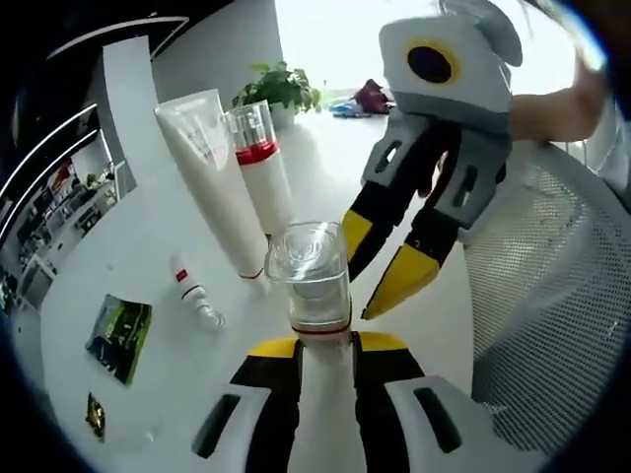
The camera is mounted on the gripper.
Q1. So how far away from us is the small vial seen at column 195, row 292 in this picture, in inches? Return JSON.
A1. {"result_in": 7.0}

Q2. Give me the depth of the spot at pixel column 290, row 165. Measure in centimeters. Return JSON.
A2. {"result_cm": 46.4}

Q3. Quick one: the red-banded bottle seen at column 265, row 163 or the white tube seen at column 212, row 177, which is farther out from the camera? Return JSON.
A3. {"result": "red-banded bottle"}

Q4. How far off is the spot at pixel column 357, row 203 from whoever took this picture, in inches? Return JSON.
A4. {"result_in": 4.9}

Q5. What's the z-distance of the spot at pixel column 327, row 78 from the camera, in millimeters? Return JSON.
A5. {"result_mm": 1827}

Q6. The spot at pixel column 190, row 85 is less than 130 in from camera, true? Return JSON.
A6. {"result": true}

